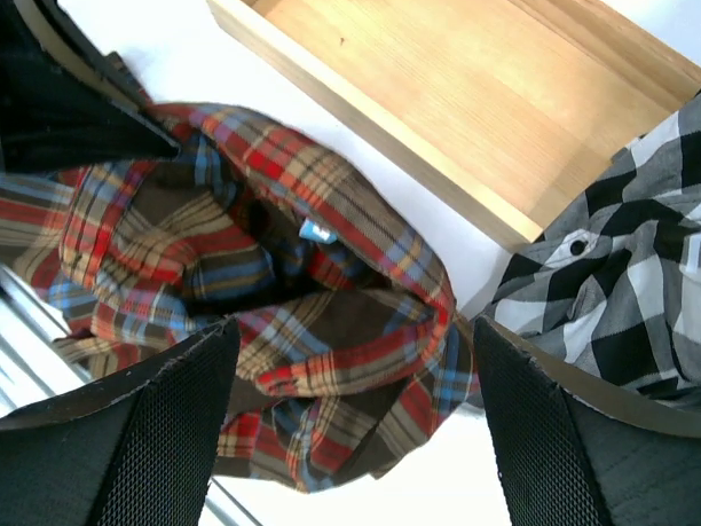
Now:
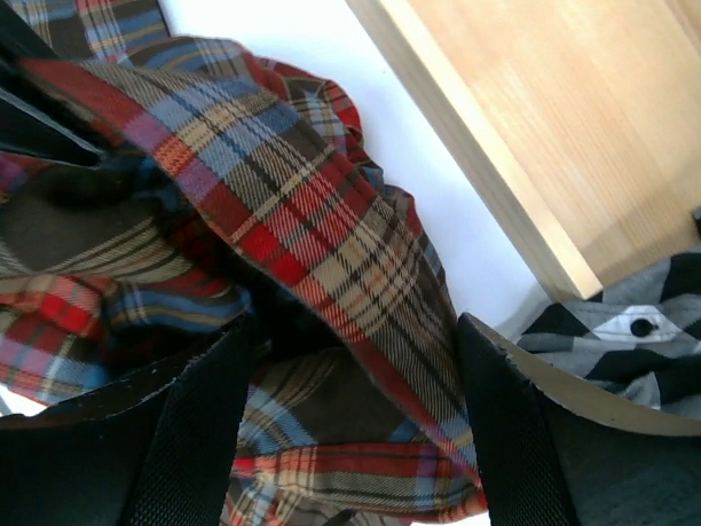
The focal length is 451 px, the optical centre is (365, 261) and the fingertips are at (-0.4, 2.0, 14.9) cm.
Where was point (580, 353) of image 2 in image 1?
[538, 281]
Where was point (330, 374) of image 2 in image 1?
[330, 301]
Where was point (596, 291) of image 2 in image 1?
[539, 234]
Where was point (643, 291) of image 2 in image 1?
[573, 222]
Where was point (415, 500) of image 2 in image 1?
[404, 359]
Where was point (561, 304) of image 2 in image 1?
[518, 253]
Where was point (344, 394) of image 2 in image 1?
[343, 313]
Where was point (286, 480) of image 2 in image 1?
[317, 382]
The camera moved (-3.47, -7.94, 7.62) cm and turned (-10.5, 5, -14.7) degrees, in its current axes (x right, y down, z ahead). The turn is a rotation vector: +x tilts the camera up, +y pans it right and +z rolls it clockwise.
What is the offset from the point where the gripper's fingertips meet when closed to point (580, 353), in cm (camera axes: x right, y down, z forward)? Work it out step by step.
In image 1: (538, 281)
Lens distortion: small
Corrected for the turn = (538, 281) rotated by (10.5, -5, 14.7) degrees = (495, 237)
Shift in y = 237 - 353 = -116 px
Pixels from centre = 237 - 261 = -24 px
Depth = (focal length * move down - pixels from centre * move ahead) / shift = (451 * (-7.94) - (-24) * 7.62) / (-116) = (-3580.94 - (-182.88)) / (-116) = -3398.06 / (-116) = 29.3 cm
Right of the camera = (x - centre x) * depth / focal length = (580 - 365) * 29.3 / 451 = 14.0 cm
Down from the camera = (y - centre y) * depth / focal length = (353 - 261) * 29.3 / 451 = 6.0 cm
Offset = (right, down, depth) - fingertips = (14.0, 6.0, 29.3) - (-0.4, 2.0, 14.9) = (14.4, 4.0, 14.4) cm
Between the fingers? no
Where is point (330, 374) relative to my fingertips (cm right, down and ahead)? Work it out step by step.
In image 1: (330, 301)
Lens distortion: small
Corrected for the turn = (330, 301) rotated by (10.5, -5, 14.7) degrees = (292, 203)
Shift in y = 203 - 374 = -171 px
Pixels from centre = 203 - 261 = -58 px
Depth = (focal length * move down - pixels from centre * move ahead) / shift = (451 * (-7.94) - (-58) * 7.62) / (-171) = (-3580.94 - (-441.96)) / (-171) = -3138.98 / (-171) = 18.4 cm
Right of the camera = (x - centre x) * depth / focal length = (330 - 365) * 18.4 / 451 = -1.4 cm
Down from the camera = (y - centre y) * depth / focal length = (374 - 261) * 18.4 / 451 = 4.6 cm
Offset = (right, down, depth) - fingertips = (-1.4, 4.6, 18.4) - (-0.4, 2.0, 14.9) = (-1.0, 2.6, 3.5) cm
Between the fingers? no
